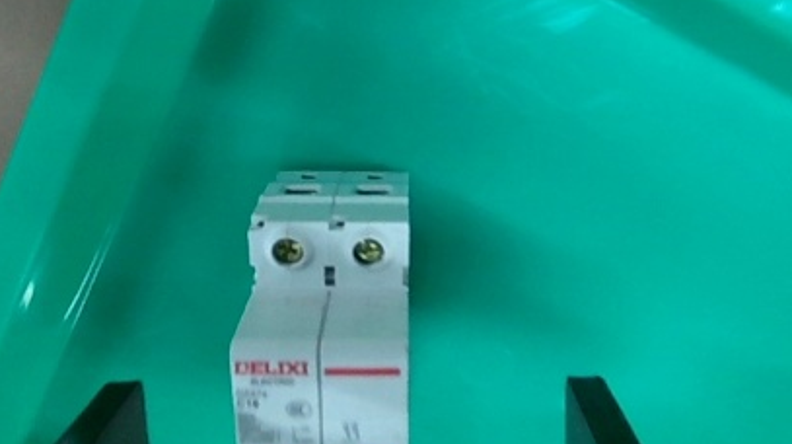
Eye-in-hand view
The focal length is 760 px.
Compute the left/right, up/down and forward/back components of the move to the breaker, in the hand frame. (in centimeters)
Answer: Left 0.4 centimeters; up 1.6 centimeters; back 1.6 centimeters
